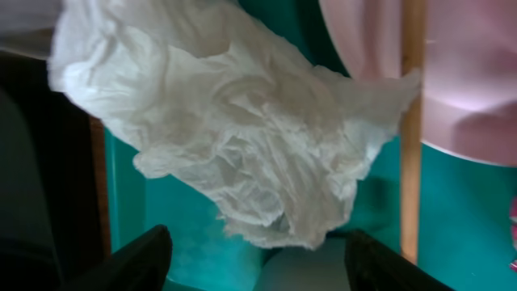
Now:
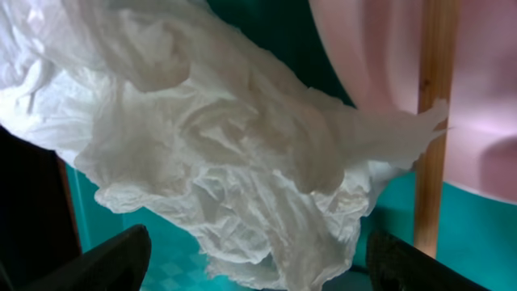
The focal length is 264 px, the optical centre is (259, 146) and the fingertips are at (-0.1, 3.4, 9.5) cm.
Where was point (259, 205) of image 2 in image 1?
[273, 167]
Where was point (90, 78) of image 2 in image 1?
[141, 56]
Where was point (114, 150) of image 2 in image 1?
[154, 119]
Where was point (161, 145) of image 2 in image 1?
[193, 117]
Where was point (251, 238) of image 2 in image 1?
[264, 201]
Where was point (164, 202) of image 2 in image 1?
[189, 170]
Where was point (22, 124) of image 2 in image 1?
[82, 94]
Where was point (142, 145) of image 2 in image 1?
[176, 116]
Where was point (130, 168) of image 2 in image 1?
[166, 134]
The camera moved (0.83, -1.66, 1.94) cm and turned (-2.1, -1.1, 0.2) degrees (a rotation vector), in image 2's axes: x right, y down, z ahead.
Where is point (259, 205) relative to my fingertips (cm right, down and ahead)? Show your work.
Match in image 1: (273, 167)
Lens distortion: small
Corrected for the turn = (273, 167) rotated by (2.1, 1.1, -0.2) degrees = (278, 157)
Shift in y = 157 - 205 = -48 px
Pixels from centre = 157 - 146 = 11 px
Depth = (focal length · move down - pixels from centre · move ahead) / shift = (264 · (-1.66) - 11 · 1.94) / (-48) = (-438.24 - 21.34) / (-48) = -459.58 / (-48) = 9.6 cm
Right of the camera = (x - centre x) · depth / focal length = (259 - 259) · 9.6 / 264 = 0.0 cm
Down from the camera = (y - centre y) · depth / focal length = (205 - 146) · 9.6 / 264 = 2.1 cm
From the fingertips = (right, down, depth) - fingertips = (0.0, 2.1, 9.6) - (-0.1, 3.4, 9.5) = (0.1, -1.3, 0.1) cm
Is that point where the fingertips would close? maybe
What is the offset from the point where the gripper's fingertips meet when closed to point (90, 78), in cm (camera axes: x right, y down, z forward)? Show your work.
Match in image 1: (141, 56)
Lens distortion: small
Corrected for the turn = (141, 56) rotated by (2.1, 1.1, -0.2) degrees = (145, 46)
Shift in x = 145 - 90 = 55 px
Pixels from centre = 145 - 259 = -114 px
Depth = (focal length · move right - pixels from centre · move ahead) / shift = (264 · 0.83 - (-114) · 1.94) / 55 = (219.12 - (-221.16)) / 55 = 440.28 / 55 = 8.0 cm
Right of the camera = (x - centre x) · depth / focal length = (90 - 259) · 8.0 / 264 = -5.1 cm
Down from the camera = (y - centre y) · depth / focal length = (78 - 146) · 8.0 / 264 = -2.1 cm
From the fingertips = (right, down, depth) - fingertips = (-5.1, -2.1, 8.0) - (-0.1, 3.4, 9.5) = (-5.0, -5.5, -1.5) cm
Is that point where the fingertips would close? no
